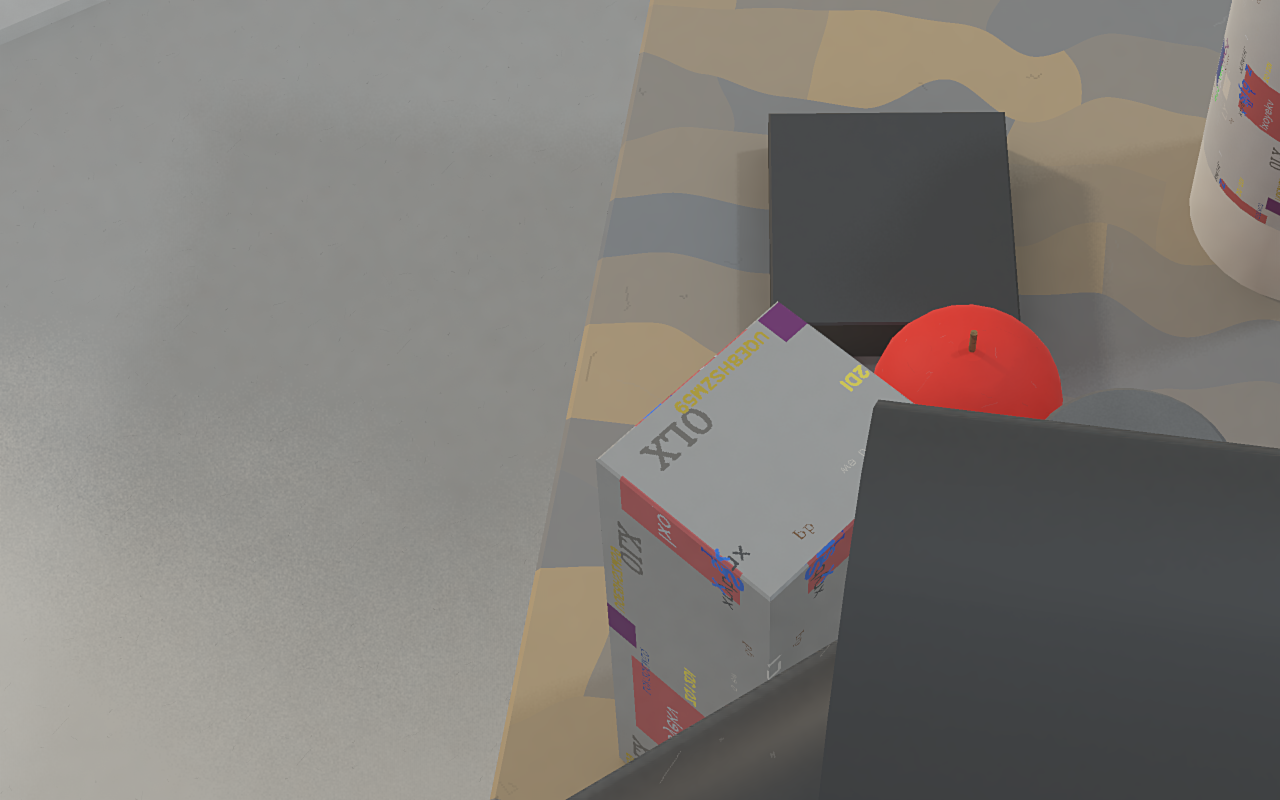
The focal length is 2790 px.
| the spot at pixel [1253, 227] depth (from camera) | 1.029 m |
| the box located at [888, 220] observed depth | 1.052 m |
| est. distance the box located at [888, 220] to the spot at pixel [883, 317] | 0.045 m |
